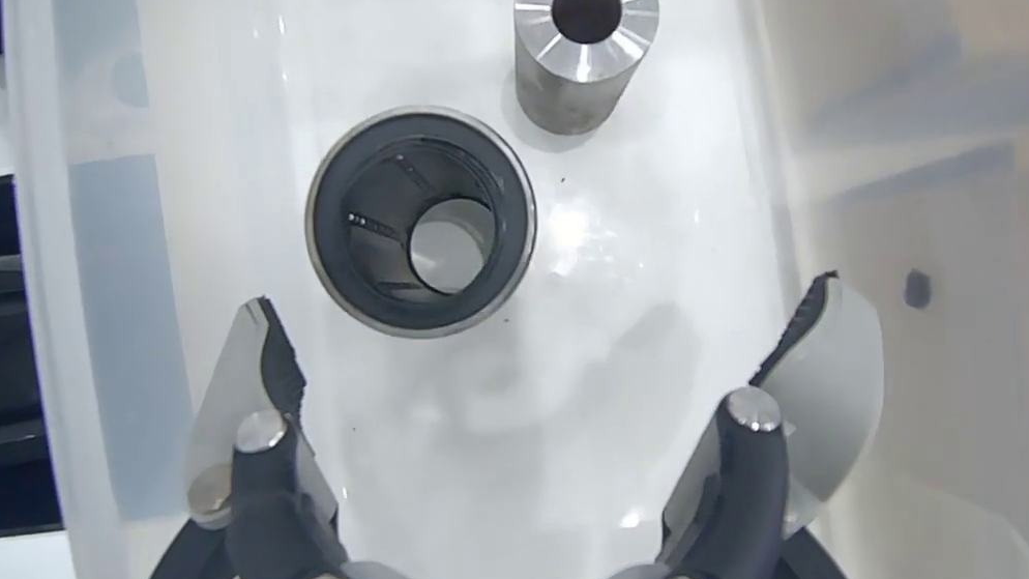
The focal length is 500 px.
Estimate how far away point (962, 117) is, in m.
0.101
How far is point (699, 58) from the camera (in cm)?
17.8
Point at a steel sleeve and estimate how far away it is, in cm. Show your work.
Location: (570, 90)
Endpoints: (513, 37), (654, 37)
Size in the image = 654 - 513 = 141 px
True size ≈ 3.7 cm
Depth = focal length · true size / size in the image = 500 · 3.7 / 141 = 13.1 cm
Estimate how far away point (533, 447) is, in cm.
17.8
